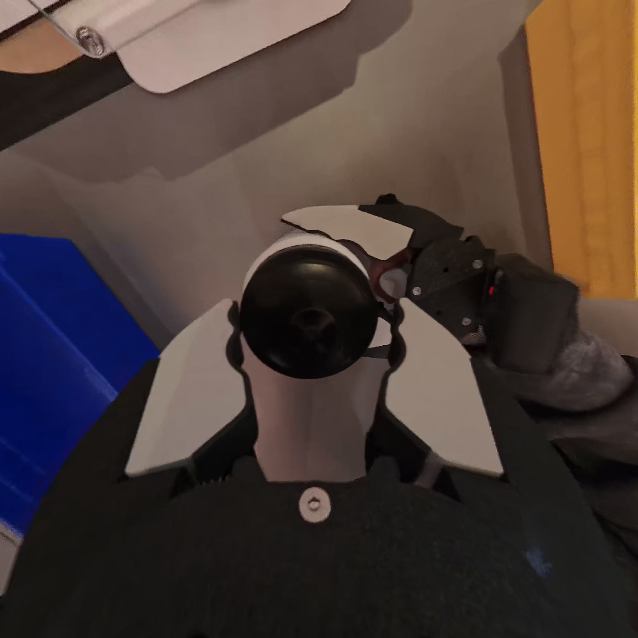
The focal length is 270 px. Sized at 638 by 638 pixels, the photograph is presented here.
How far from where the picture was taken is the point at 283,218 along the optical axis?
193 millimetres

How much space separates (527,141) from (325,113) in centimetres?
22.3

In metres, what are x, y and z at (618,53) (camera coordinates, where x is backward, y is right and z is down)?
(-0.195, 0.219, -0.194)

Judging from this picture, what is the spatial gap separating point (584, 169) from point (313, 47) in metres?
0.282

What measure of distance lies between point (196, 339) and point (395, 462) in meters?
0.075

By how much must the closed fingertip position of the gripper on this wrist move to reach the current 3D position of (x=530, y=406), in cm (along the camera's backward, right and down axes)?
(-17.2, 25.0, 11.2)

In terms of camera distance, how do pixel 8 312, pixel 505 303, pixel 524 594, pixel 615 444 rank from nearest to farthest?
pixel 524 594 < pixel 505 303 < pixel 615 444 < pixel 8 312

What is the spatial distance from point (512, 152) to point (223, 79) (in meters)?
0.312

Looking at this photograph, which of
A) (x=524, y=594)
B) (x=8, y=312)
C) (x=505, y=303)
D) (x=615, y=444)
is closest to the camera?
(x=524, y=594)

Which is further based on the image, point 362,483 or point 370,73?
point 370,73

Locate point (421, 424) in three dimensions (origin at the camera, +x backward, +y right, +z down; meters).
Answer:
(-0.067, 0.026, 0.027)

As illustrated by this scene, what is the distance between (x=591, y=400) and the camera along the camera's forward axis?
0.264m

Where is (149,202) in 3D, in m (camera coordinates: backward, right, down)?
(-0.287, -0.182, -0.125)

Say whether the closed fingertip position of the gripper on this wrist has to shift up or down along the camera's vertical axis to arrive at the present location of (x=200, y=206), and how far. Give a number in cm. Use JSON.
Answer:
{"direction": "up", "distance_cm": 11.3}

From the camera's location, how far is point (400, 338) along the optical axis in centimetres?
9.7

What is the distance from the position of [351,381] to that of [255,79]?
35.9 centimetres

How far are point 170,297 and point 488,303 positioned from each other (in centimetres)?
32.5

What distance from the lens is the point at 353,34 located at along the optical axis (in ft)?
0.828

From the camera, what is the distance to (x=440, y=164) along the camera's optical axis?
29.5 cm

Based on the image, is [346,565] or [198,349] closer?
[346,565]

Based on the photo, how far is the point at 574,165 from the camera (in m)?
0.261

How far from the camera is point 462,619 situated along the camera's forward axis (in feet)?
0.122

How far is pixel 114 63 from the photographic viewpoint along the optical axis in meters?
0.247

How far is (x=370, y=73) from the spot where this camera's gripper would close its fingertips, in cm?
26.6

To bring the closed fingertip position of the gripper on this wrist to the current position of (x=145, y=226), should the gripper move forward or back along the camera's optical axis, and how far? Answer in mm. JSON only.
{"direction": "forward", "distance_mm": 152}

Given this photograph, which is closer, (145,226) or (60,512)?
(60,512)

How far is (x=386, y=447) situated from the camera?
74 mm
